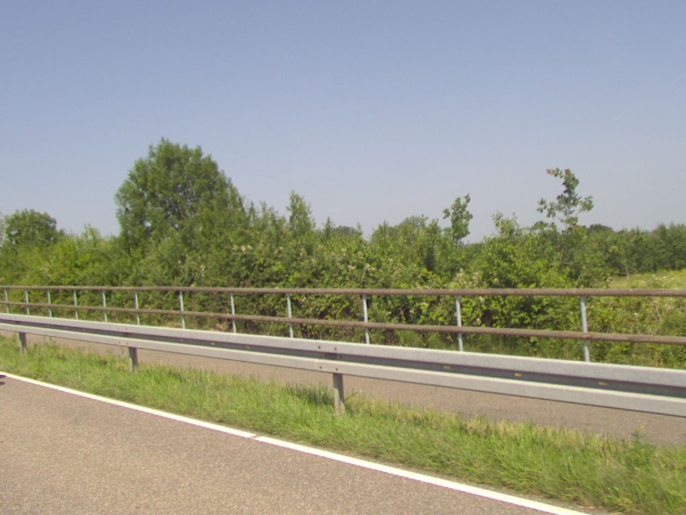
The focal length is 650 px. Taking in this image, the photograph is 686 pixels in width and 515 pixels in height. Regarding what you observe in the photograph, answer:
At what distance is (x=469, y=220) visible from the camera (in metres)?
12.9

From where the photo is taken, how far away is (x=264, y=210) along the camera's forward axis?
57.1 feet

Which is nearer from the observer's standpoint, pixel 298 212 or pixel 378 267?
pixel 378 267

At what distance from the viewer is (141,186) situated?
21765mm

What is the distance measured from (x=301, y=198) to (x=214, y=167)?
7.73 meters

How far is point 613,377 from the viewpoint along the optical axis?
26.6ft

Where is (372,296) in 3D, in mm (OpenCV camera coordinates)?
(570, 735, 12530)

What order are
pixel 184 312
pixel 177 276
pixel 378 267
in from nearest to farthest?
pixel 378 267 < pixel 184 312 < pixel 177 276

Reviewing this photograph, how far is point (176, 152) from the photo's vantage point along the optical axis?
71.4 feet

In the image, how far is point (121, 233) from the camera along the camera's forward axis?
21503 millimetres

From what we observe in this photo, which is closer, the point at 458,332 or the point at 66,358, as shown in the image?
the point at 458,332

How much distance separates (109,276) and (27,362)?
9.82 m

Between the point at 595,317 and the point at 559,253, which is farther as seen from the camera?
the point at 559,253

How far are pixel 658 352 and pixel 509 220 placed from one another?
299cm

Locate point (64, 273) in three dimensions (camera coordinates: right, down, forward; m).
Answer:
(-9.23, 0.51, 21.67)

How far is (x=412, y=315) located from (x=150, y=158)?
13197 mm

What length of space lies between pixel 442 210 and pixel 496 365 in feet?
12.3

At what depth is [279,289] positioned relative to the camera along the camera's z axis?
12.9 metres

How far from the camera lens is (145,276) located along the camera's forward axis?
738 inches

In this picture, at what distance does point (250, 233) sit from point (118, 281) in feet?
22.5

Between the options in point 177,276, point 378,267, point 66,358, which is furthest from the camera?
point 177,276

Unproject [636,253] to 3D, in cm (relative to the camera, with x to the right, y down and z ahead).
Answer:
(494, -6, 1088)

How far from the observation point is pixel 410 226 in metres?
13.0
